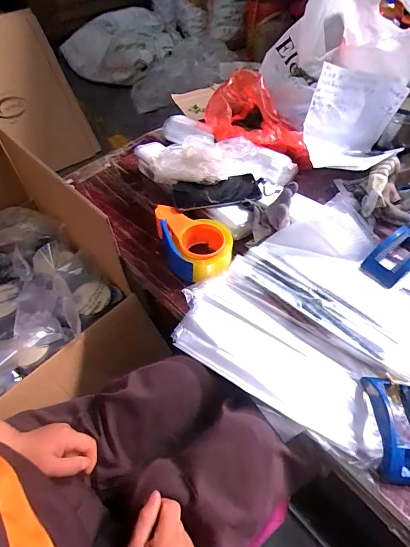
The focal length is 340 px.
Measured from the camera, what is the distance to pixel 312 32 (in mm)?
731

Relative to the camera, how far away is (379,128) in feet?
2.533

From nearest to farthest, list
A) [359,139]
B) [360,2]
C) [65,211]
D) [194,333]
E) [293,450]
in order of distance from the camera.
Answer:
[293,450], [194,333], [360,2], [359,139], [65,211]

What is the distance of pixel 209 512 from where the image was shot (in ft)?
1.304

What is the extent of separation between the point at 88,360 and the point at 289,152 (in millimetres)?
603

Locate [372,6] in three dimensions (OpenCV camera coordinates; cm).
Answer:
(32.8, -52.4, 67.5)

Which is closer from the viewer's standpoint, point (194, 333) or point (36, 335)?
point (194, 333)

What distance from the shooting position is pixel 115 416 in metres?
0.508

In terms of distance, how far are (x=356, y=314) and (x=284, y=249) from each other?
0.166 metres

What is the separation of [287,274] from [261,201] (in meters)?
0.168

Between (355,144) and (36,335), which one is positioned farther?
(355,144)

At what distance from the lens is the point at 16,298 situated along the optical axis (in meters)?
0.763

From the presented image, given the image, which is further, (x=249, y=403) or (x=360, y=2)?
(x=360, y=2)

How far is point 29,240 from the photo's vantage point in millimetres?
882

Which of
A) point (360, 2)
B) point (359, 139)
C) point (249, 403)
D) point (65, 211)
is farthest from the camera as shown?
point (65, 211)

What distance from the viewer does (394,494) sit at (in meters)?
0.416

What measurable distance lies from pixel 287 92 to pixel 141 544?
0.906 metres

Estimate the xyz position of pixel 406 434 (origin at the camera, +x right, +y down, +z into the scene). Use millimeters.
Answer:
(265, 212, 451)

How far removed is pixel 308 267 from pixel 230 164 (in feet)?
0.794

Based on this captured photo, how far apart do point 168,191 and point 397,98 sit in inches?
20.49

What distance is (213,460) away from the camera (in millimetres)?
430

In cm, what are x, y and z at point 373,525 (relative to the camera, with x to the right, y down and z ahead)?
(42.5, 63.8, 86.6)

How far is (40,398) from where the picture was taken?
0.647 metres
